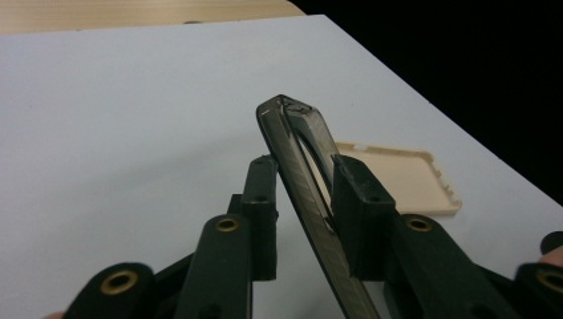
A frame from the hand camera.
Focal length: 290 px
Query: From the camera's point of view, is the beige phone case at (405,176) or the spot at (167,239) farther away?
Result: The beige phone case at (405,176)
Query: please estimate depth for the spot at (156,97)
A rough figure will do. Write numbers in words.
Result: Twenty-seven centimetres
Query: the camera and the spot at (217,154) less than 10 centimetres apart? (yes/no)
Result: No
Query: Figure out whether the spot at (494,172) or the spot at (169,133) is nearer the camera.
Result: The spot at (169,133)
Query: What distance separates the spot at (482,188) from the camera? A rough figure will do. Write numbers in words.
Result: Thirty-five centimetres
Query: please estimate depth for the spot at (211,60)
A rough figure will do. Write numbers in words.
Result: Thirty-three centimetres
